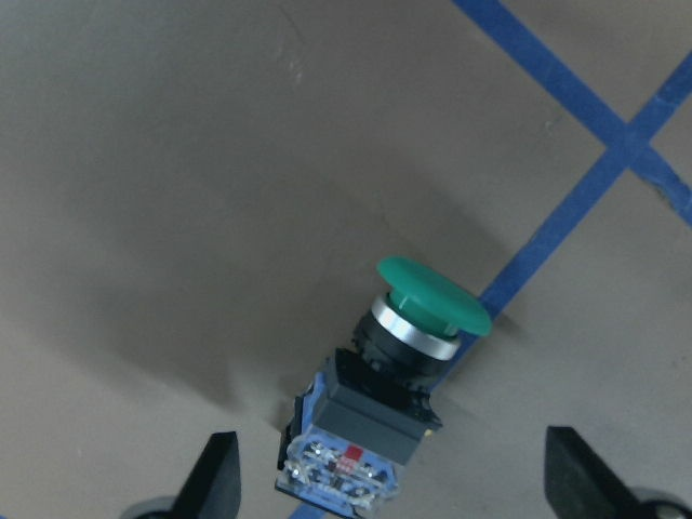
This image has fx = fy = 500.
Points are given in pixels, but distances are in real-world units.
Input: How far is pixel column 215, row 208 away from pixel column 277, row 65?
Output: 49 mm
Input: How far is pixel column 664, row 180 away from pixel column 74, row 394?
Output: 216 mm
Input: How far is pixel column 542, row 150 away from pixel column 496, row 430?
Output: 103 mm
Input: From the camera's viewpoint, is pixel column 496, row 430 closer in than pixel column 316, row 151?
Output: No
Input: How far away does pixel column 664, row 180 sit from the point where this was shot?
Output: 175 mm
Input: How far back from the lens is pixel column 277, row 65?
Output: 156 mm
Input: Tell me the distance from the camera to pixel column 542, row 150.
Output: 169 mm
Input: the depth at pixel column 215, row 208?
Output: 163 mm
